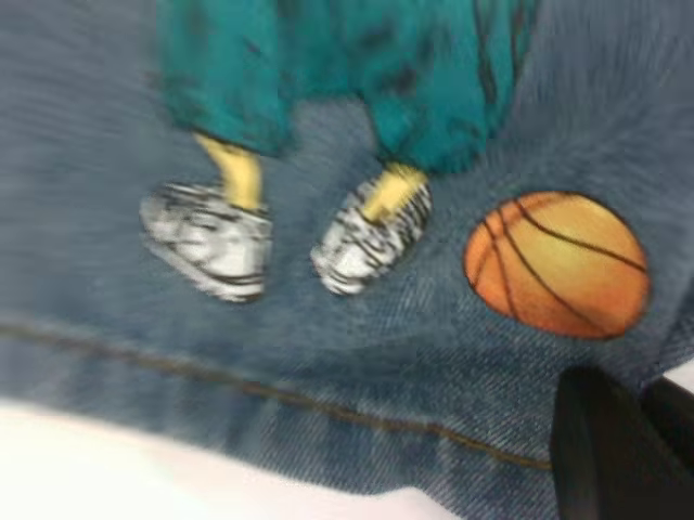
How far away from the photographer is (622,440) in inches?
3.93

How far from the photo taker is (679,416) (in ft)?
0.348

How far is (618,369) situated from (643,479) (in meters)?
0.033

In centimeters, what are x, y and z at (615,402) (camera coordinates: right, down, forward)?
(4.3, 2.2, 11.0)

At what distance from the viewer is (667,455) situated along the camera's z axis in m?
0.096

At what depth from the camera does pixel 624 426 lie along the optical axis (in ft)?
0.339

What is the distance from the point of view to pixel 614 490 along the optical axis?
0.286 ft

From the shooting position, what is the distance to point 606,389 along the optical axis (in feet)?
0.376

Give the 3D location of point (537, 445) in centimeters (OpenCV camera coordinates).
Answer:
(3.4, 3.3, 12.5)

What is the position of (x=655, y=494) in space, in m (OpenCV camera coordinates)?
(0.039, 0.029, 0.086)

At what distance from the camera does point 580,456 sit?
97mm

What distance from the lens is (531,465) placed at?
0.410 ft

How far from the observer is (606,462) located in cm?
9.4
